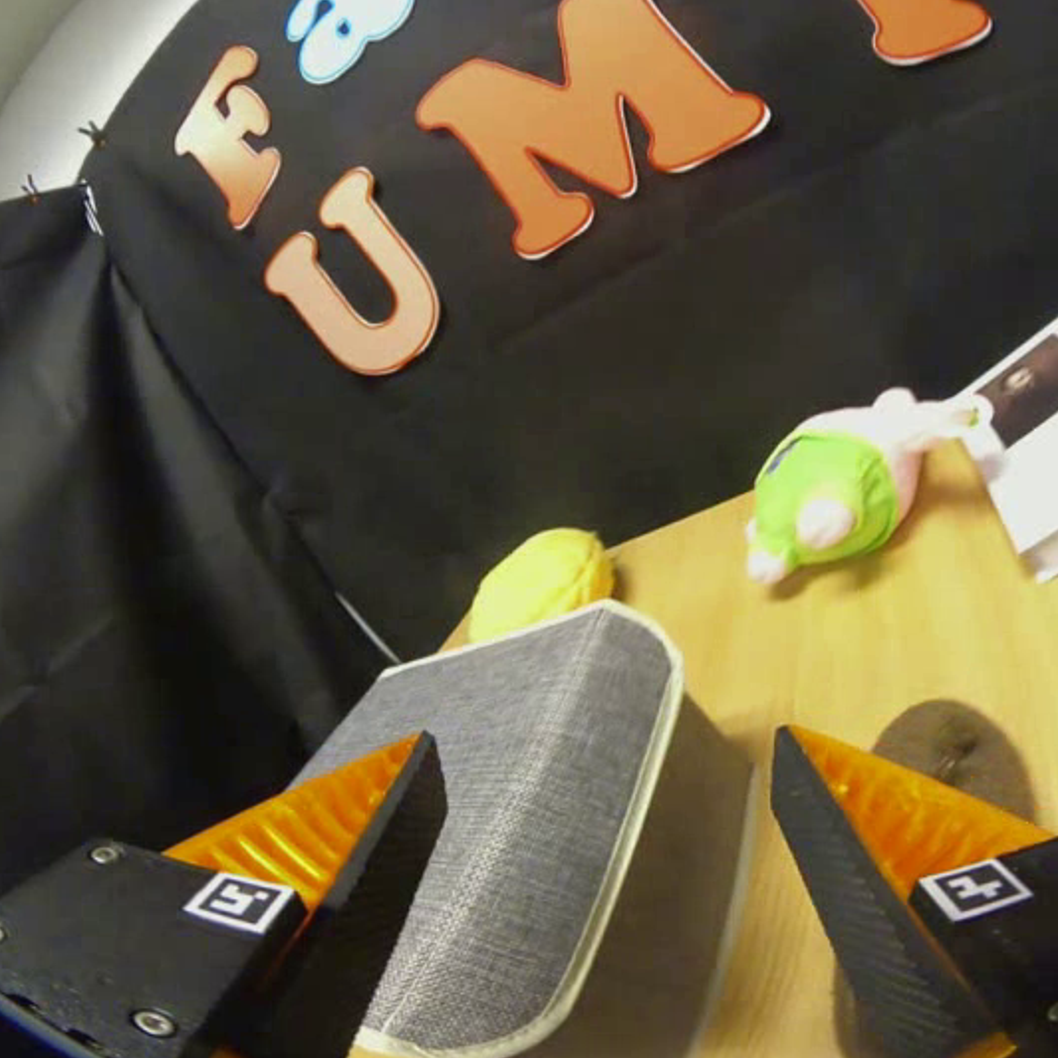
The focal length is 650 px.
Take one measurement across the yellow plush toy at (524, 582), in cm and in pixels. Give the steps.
Actual span ≈ 13.9 cm
Edge pixels: (475, 600), (606, 554)
Span in the image = √((606 − 475)² + (600 − 554)²) = 139 px
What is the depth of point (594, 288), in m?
0.746
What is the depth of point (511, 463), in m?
0.910
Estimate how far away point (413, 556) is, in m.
1.065
